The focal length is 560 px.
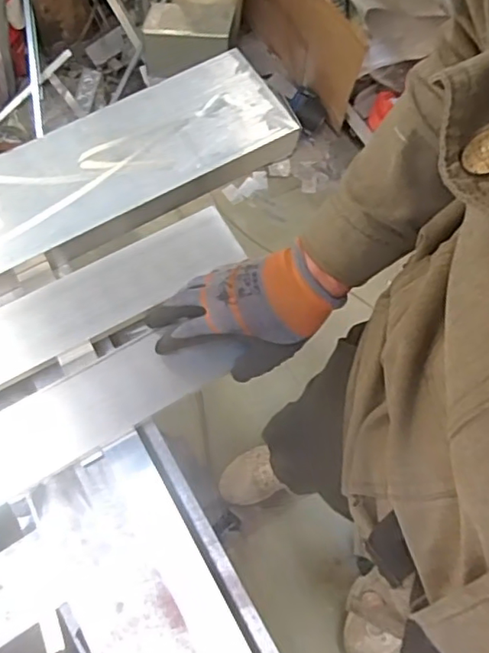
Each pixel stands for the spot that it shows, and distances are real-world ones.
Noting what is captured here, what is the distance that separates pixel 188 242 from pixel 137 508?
0.957 ft

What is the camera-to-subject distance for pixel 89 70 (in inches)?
62.06

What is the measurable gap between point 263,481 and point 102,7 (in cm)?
140.1

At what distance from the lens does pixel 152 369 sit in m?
0.57

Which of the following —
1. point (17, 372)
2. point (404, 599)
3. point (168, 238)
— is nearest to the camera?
point (404, 599)

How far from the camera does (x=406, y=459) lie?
1.047 ft

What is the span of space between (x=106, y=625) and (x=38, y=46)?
150.6 cm

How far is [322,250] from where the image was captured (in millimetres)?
494

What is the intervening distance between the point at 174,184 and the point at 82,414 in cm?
28.7

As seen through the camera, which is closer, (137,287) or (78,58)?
(137,287)

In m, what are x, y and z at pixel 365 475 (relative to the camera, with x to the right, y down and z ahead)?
(0.079, 0.102, 0.412)

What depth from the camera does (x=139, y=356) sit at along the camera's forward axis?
0.57 m

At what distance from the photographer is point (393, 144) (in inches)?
17.93

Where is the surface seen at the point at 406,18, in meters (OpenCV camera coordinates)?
(0.378, -0.753, 1.400)

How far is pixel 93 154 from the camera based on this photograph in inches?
24.93

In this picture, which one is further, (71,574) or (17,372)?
(71,574)

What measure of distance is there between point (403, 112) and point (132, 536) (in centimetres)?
46.5

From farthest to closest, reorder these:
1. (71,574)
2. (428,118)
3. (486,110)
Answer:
(71,574)
(428,118)
(486,110)

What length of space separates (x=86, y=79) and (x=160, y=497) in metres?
1.39

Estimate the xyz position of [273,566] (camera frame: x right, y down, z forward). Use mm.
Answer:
(49, 540, 1323)

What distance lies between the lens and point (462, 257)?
0.811ft

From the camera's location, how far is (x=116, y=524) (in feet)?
1.89

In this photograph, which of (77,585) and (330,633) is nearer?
(77,585)
